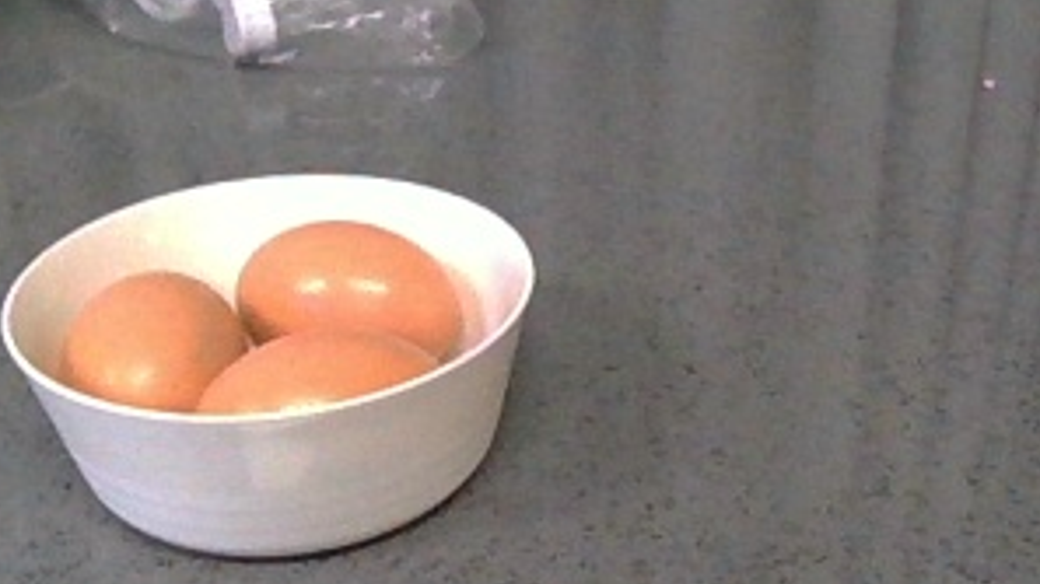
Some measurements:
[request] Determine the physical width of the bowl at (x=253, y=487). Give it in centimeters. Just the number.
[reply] 10.7
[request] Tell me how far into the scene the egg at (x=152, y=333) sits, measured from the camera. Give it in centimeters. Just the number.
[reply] 31.4
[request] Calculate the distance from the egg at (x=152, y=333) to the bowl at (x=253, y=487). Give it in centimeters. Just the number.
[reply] 5.1
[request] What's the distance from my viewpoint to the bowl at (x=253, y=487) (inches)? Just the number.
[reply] 11.4
